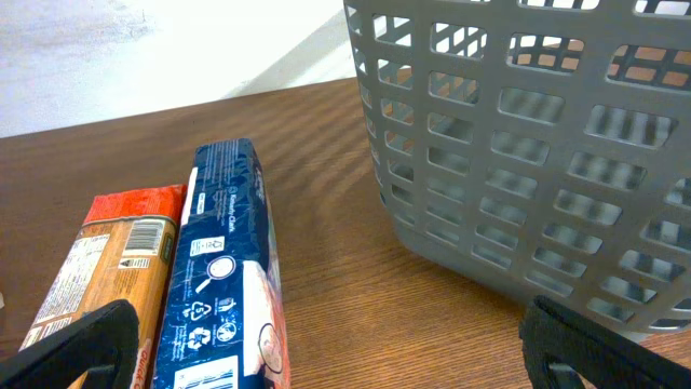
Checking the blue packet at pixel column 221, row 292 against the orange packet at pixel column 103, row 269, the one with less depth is the blue packet.
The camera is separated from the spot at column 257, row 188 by twenty-nine centimetres.
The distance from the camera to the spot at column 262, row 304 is twenty-one centimetres.
